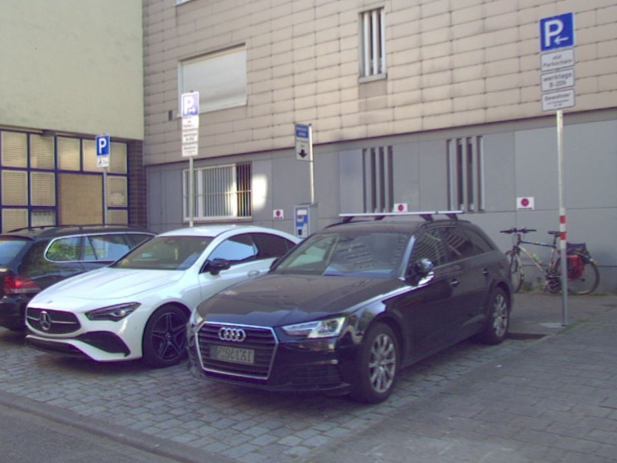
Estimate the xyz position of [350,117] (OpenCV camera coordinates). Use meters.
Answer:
(0.85, -2.28, 14.14)

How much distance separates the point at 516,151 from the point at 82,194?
19.2m

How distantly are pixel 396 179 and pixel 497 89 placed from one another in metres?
2.54

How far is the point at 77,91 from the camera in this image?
16.7 metres

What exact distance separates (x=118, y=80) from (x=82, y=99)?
125cm

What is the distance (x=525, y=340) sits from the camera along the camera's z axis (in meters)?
8.35

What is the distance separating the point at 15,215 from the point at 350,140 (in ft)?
26.2

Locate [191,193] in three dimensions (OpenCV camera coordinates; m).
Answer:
(-2.99, -0.94, 17.31)

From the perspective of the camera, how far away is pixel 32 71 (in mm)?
15676

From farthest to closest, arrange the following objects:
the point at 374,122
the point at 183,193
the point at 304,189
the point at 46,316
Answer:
the point at 183,193
the point at 304,189
the point at 374,122
the point at 46,316

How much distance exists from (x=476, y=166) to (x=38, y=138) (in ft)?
33.5

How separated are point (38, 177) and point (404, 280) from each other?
12497 millimetres

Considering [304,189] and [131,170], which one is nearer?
[304,189]

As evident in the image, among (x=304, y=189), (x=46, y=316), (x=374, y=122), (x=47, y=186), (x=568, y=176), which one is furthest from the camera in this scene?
(x=47, y=186)

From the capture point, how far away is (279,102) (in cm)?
1530

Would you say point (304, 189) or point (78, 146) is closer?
point (304, 189)

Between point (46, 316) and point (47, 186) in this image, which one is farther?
point (47, 186)

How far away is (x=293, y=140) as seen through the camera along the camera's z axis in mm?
13444

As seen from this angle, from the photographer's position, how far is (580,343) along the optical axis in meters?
7.50

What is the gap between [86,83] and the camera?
55.4 feet

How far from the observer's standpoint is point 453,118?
12.8 metres

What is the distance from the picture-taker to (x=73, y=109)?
16.6m

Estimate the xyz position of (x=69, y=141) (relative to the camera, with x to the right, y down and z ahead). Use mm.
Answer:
(-5993, -2179, 16818)
